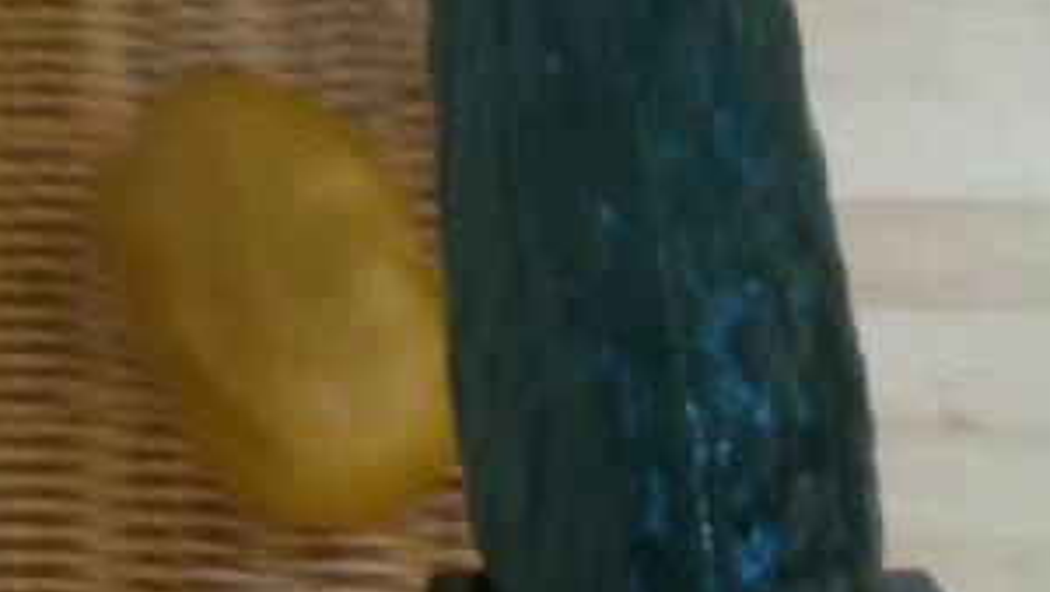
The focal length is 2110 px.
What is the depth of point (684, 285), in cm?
15.4
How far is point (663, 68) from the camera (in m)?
0.156
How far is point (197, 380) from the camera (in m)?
0.358
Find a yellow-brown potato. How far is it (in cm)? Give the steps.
Pixel: (267, 246)
Opposite edges: (186, 86), (391, 512)
Span in pixels = sqrt((391 - 186)^2 + (512 - 86)^2) = 473 px
True span ≈ 8.3 cm
Depth = focal length * true span / span in pixels = 2110 * 8.3 / 473 = 37.0 cm
